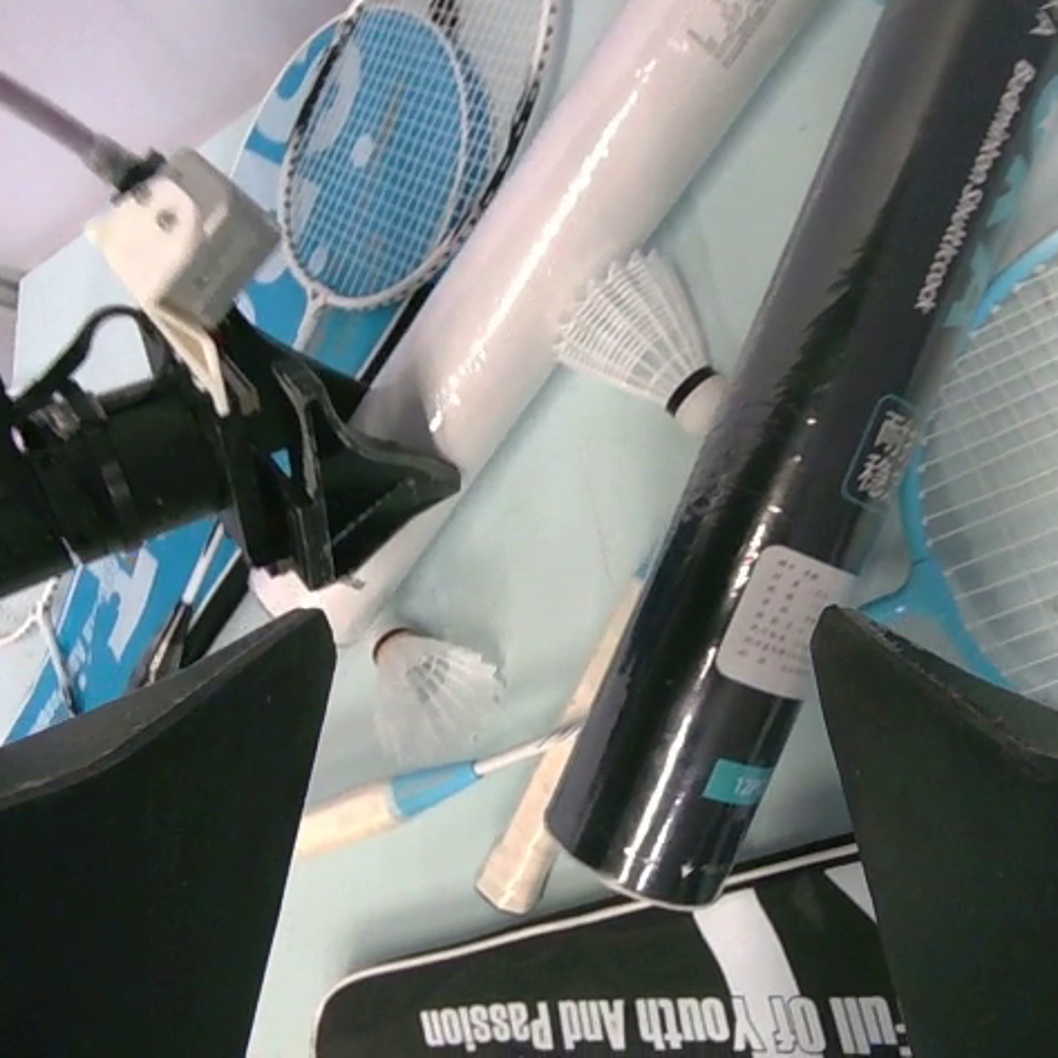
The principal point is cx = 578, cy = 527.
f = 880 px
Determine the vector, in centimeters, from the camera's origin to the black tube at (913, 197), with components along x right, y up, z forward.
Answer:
(10.1, 9.8, 26.0)
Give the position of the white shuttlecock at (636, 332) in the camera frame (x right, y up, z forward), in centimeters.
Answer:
(2.4, 8.0, 36.0)
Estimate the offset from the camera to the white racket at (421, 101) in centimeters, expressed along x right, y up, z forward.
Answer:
(-8.9, 24.2, 49.6)
